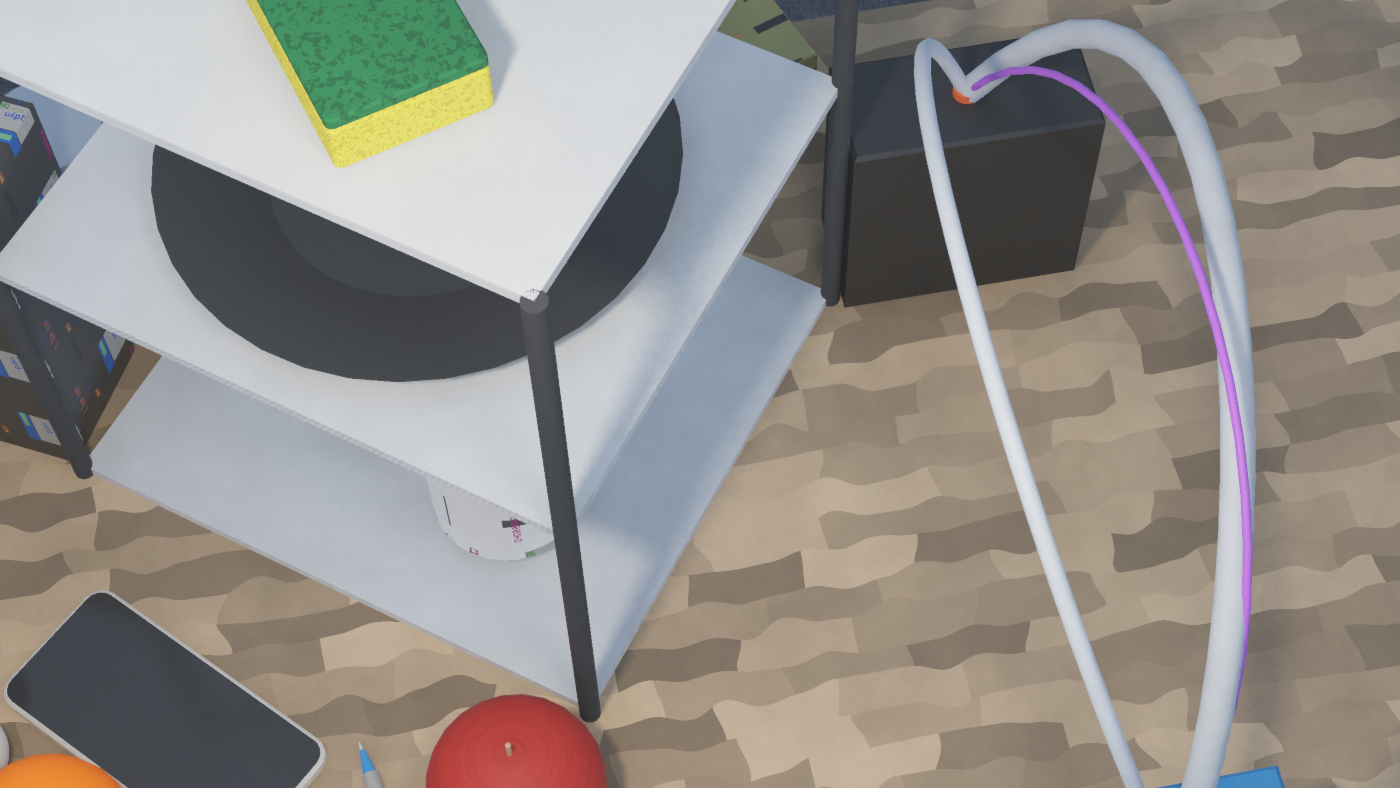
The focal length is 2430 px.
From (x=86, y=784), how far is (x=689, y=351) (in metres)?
0.383

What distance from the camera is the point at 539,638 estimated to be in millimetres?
1197

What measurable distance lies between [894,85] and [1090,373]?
193mm

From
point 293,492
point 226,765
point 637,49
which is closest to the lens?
point 637,49

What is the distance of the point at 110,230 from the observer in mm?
1103

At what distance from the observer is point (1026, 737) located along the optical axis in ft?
3.849

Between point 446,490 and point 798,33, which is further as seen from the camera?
point 798,33

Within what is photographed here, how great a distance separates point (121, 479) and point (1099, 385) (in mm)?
509

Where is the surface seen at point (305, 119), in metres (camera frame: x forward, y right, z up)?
(0.905, -0.147, 0.102)

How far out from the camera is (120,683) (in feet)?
3.890

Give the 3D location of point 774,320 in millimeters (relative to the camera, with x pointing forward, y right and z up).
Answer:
(1289, 40, 39)

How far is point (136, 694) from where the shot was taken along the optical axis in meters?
1.182

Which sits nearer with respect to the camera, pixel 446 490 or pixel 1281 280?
pixel 446 490

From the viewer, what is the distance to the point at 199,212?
109.1 cm

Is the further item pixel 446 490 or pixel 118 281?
pixel 446 490

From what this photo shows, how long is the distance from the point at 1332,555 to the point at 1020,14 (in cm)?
37.4

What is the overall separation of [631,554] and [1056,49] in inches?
12.83

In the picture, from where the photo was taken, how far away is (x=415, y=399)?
1.055 meters

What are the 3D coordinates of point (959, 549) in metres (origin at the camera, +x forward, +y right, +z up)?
(1.225, 0.131, -0.078)

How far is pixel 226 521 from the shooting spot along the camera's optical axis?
123.3 cm

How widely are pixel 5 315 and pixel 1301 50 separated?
731 millimetres

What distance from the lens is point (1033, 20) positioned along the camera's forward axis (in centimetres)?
139.6

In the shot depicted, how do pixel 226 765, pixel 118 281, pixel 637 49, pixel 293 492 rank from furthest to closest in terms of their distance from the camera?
pixel 293 492 → pixel 226 765 → pixel 118 281 → pixel 637 49
